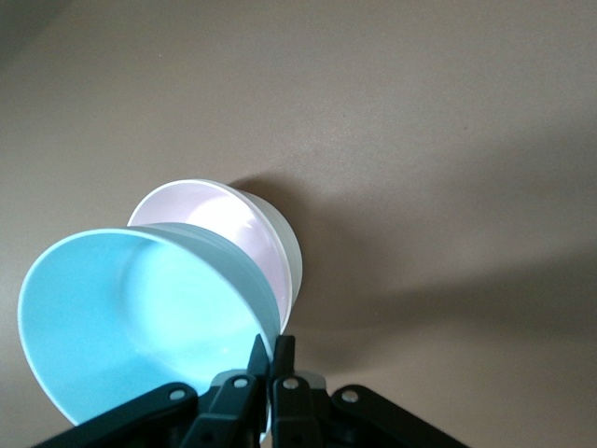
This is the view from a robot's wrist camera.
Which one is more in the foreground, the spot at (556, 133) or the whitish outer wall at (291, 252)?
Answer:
the spot at (556, 133)
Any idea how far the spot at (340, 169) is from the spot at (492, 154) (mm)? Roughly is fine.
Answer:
85 millimeters
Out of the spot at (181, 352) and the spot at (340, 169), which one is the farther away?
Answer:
the spot at (340, 169)
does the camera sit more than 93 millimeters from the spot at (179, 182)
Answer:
yes
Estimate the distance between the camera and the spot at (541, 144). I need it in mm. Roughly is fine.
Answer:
184 millimeters
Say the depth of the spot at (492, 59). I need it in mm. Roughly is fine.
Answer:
186 millimeters
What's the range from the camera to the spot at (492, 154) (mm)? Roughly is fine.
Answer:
193 millimeters
